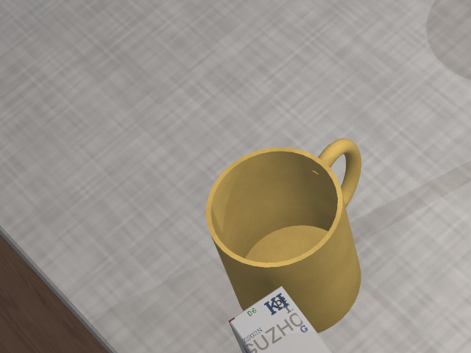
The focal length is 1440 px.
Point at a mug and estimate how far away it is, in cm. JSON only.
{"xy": [285, 225], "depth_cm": 96.6}
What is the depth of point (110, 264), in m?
0.983
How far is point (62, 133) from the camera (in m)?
1.048
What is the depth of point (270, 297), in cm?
84.3
